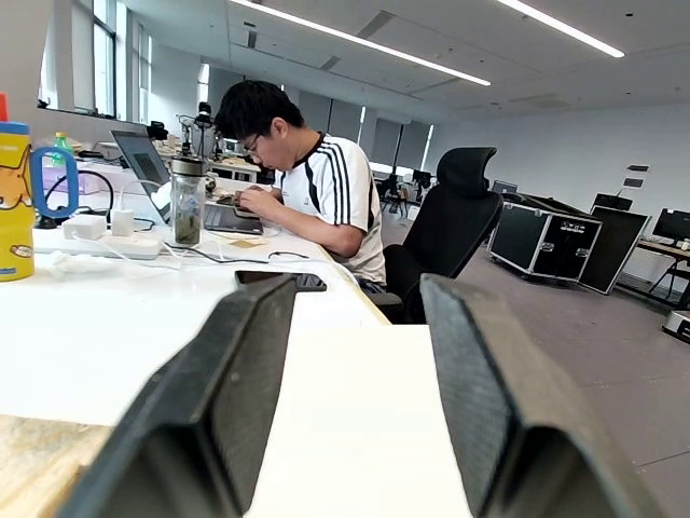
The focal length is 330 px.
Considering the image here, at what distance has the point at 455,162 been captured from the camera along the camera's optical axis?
1.16 metres

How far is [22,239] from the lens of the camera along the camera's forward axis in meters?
0.45

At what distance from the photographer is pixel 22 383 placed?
0.921ft

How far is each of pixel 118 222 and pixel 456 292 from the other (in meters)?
0.72

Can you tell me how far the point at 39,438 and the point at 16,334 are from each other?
176mm

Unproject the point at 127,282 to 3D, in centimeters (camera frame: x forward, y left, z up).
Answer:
(51.0, 34.7, -1.1)

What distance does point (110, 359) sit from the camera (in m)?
0.33

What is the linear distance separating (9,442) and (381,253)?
40.46 inches

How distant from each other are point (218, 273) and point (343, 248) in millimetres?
409

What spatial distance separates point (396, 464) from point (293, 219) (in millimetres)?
817

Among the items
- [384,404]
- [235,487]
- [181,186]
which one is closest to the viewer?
[235,487]

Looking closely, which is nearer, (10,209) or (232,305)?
(232,305)

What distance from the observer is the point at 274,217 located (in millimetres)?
1020

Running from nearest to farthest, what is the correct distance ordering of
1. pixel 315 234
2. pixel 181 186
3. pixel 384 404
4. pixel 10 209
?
pixel 384 404, pixel 10 209, pixel 181 186, pixel 315 234

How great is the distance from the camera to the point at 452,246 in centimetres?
107.1

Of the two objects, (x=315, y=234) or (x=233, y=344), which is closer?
(x=233, y=344)

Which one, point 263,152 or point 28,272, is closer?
point 28,272

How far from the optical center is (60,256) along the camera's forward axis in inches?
20.47

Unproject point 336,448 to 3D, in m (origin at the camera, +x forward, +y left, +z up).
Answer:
(0.277, 0.012, -0.146)

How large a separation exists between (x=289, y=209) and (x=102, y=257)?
0.54 metres

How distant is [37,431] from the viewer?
240mm

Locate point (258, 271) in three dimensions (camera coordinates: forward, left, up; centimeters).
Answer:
(61.7, 17.6, 0.7)

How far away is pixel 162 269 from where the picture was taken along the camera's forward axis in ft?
1.90
